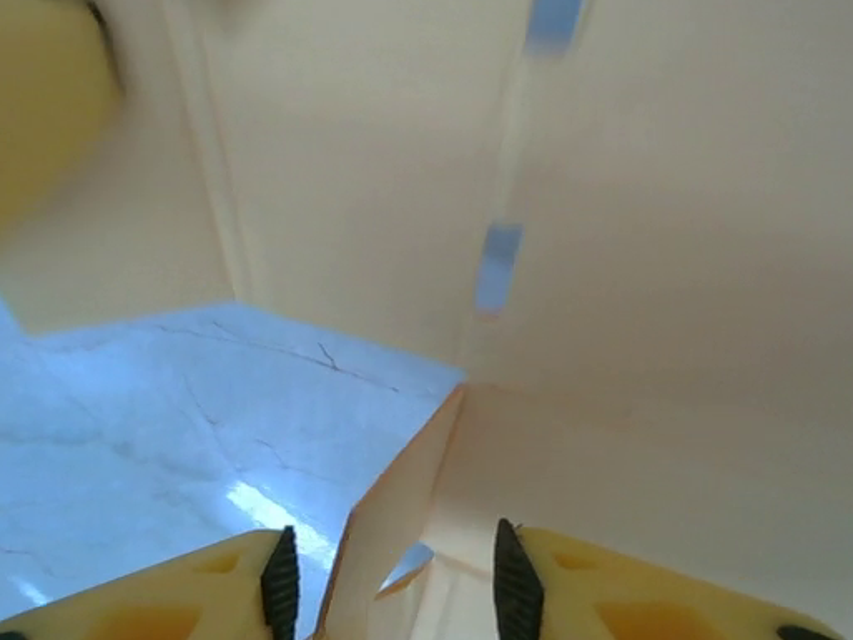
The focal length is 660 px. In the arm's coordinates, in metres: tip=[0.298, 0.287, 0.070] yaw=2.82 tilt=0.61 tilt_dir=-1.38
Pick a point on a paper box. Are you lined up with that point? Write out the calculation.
Paper box: at (659, 248)
Going straight down, the gripper lands at: (480, 485)
Error right in the picture ≈ 0.039 m
Error up in the picture ≈ 0.050 m
Picture right, in the arm's axes = (cos(yaw), sin(yaw)) = (cos(2.82), sin(2.82)) = (-0.949, 0.316)
Picture up, in the arm's axes = (-sin(yaw), cos(yaw)) = (-0.316, -0.949)
Move = error right × picture right + error up × picture up = 0.039 × (-0.949, 0.316) + 0.050 × (-0.316, -0.949) = (-0.053, -0.035) m
Goal = tip + move = (0.298, 0.287) + (-0.053, -0.035) = (0.245, 0.252) m
Length of the move = √((-0.053)² + (-0.035)²) = 0.064 m
Lined up (within 0.02 m)? 0.064 ≥ 0.02, so no
